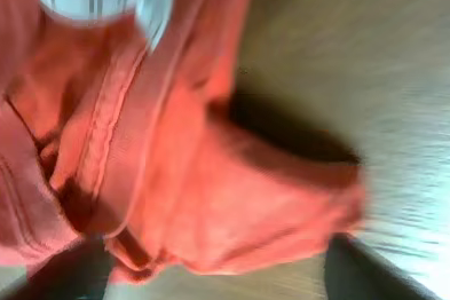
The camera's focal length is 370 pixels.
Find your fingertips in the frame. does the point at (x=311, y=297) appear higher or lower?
lower
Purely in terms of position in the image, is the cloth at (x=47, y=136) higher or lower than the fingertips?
higher
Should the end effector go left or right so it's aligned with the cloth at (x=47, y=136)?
left
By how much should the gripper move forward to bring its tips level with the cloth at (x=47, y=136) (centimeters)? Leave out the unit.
5.4
